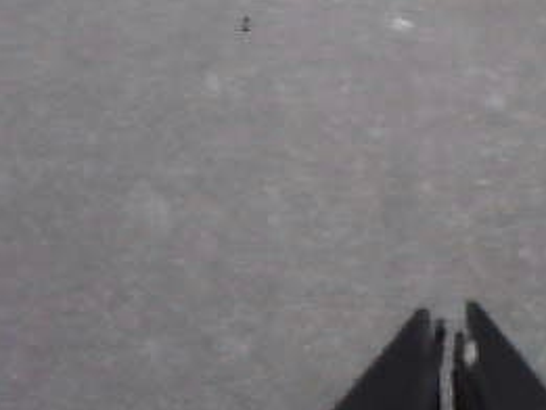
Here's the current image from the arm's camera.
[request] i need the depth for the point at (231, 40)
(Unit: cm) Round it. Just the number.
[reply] 45
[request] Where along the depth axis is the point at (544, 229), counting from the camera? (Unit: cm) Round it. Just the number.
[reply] 34
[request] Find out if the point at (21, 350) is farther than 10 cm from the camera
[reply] yes
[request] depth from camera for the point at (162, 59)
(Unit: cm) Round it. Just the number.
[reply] 44
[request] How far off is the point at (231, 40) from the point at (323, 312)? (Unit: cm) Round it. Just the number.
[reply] 19
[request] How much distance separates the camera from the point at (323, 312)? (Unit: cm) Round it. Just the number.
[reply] 31
